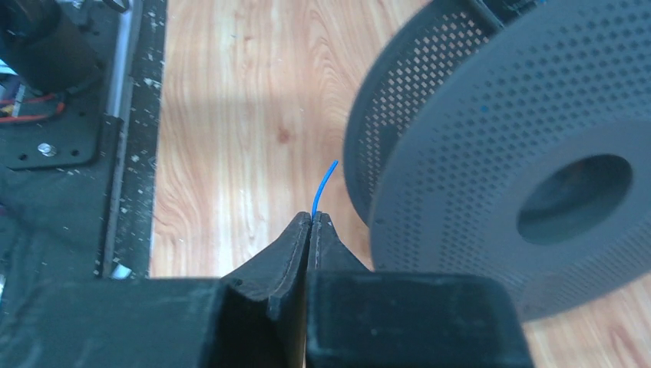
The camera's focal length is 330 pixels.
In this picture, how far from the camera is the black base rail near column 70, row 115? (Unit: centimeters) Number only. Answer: 29.4
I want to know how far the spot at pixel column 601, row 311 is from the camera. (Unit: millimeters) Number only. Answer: 263
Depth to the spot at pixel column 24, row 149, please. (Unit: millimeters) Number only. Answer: 279
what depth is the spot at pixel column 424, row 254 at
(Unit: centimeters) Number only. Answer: 15.6
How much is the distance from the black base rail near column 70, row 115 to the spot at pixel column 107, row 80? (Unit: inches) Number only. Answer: 1.9
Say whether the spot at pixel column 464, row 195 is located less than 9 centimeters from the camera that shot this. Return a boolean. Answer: False
